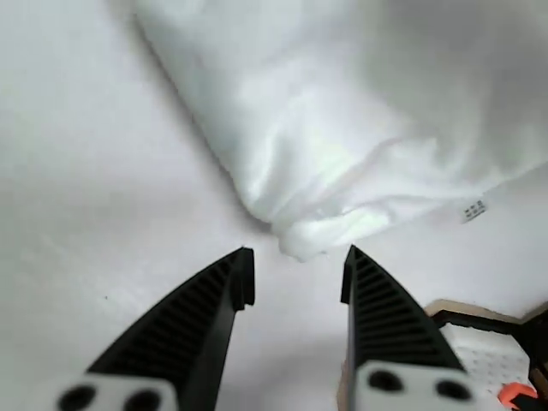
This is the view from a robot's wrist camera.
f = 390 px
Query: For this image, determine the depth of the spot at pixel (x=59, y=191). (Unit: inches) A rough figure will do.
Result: approx. 7 inches
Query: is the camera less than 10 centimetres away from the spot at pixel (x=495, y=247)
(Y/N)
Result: N
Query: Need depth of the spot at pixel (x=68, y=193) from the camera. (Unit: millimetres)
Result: approx. 191 millimetres
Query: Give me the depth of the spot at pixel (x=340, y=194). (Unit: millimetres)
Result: approx. 196 millimetres
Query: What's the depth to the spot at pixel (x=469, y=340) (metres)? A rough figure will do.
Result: approx. 0.23 metres
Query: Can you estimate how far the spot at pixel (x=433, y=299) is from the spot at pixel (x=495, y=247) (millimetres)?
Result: approx. 48 millimetres
